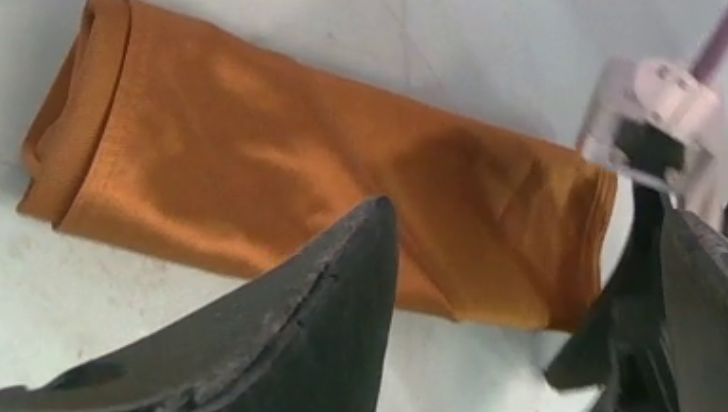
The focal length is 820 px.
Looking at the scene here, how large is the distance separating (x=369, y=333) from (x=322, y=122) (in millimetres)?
205

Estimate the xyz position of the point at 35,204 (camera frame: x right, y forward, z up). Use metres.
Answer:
(-0.097, 0.272, 0.002)

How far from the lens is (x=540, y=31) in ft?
1.34

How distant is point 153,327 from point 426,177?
0.12m

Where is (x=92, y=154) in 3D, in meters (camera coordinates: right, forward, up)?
(-0.080, 0.268, 0.016)

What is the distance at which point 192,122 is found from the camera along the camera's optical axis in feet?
0.96

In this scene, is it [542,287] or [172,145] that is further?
[542,287]

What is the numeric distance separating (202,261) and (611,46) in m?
0.26

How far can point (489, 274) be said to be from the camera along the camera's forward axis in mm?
362

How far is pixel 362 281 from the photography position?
12.3 cm

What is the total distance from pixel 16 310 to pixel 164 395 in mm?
229

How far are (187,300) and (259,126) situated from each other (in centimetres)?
6.6

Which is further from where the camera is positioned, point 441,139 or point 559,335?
point 559,335

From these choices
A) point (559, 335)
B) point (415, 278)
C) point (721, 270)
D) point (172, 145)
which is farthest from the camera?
point (559, 335)

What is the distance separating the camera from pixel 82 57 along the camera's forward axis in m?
0.27

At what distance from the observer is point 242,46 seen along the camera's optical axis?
31.1 centimetres

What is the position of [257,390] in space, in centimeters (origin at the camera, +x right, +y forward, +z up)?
(-0.9, 8.1, -1.7)

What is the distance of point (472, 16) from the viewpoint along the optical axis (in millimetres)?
385

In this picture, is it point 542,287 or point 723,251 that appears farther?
point 542,287

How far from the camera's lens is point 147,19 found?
277 millimetres

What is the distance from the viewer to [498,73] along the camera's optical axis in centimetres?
39.2

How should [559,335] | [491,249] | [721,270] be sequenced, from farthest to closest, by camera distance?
[559,335], [491,249], [721,270]

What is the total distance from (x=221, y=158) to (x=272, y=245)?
0.04m
